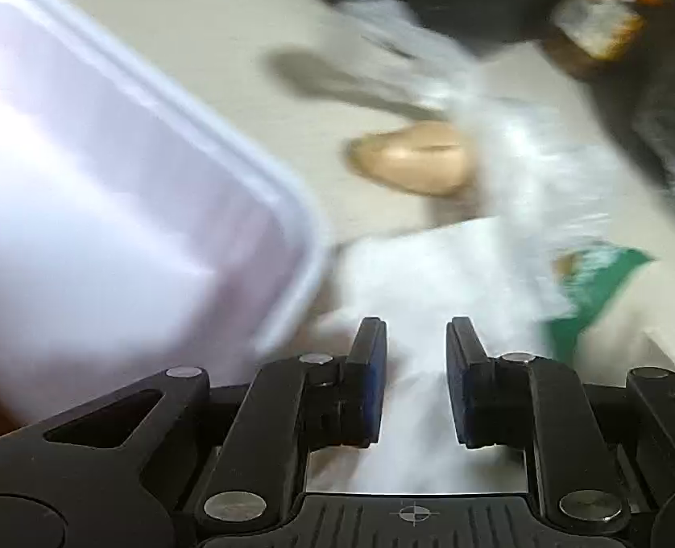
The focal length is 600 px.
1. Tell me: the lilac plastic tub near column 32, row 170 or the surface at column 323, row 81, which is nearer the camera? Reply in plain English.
The lilac plastic tub near column 32, row 170 is closer.
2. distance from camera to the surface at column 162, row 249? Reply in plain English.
Close to 22.7 cm.
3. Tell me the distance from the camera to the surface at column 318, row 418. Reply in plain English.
9.8 cm from the camera.
